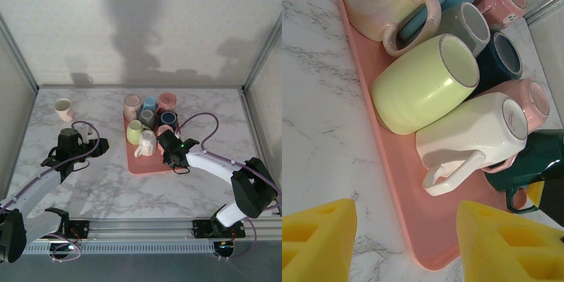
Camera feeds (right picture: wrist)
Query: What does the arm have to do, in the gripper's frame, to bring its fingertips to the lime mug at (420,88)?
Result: 11 mm right, then 9 mm up, then 143 mm forward.
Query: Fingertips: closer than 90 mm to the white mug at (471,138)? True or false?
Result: False.
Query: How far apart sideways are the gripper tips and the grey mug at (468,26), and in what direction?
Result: 63 mm right.
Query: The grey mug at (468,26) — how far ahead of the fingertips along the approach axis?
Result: 207 mm.
